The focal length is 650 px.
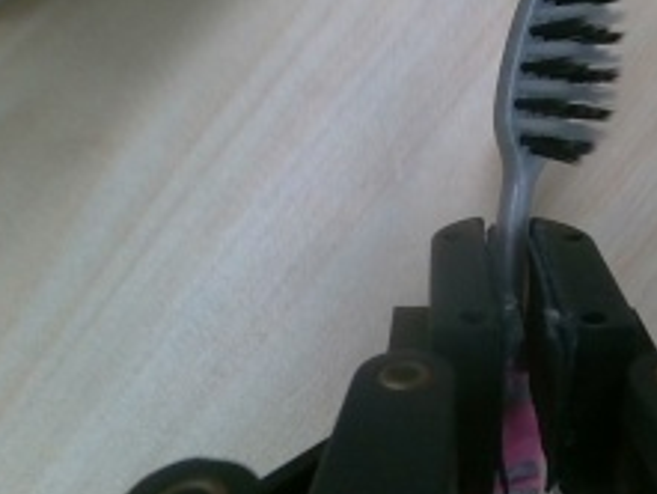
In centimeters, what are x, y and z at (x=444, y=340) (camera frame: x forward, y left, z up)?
(7.9, -1.4, -1.2)

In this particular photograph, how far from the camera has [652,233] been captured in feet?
0.412

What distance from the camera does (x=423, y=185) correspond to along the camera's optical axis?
0.131 meters

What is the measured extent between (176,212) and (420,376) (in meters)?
0.077

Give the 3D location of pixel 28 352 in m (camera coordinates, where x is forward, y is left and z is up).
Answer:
(0.137, 0.057, -0.020)

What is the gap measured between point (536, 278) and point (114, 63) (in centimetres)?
9.6

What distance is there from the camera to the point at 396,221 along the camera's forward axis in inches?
5.16

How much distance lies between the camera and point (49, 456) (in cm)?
13.5

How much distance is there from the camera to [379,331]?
0.427 feet

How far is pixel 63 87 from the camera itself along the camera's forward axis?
13.9cm

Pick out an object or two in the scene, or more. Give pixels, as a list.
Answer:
- toothbrush (554,66)

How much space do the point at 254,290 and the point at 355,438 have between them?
2.84 inches

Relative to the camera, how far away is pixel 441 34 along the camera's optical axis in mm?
132

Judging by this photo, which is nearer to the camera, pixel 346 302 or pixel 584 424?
pixel 584 424

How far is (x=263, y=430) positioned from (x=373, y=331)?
0.094ft

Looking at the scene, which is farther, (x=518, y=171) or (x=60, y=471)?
(x=60, y=471)

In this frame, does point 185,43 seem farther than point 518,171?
Yes

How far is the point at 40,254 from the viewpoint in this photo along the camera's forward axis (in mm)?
137
